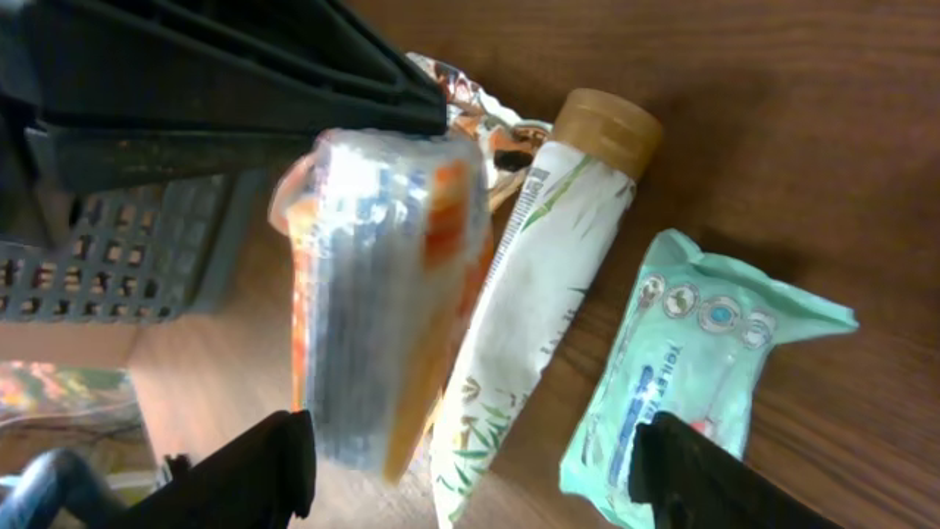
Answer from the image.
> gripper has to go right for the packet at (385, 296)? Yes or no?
No.
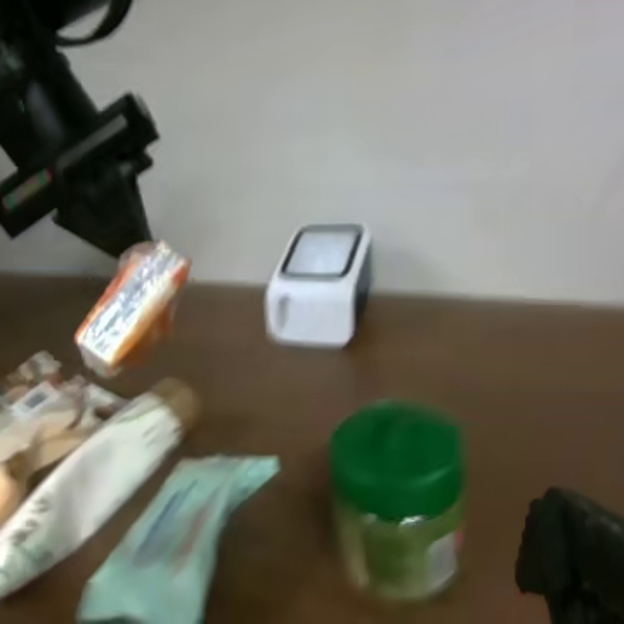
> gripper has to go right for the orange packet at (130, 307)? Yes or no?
No.
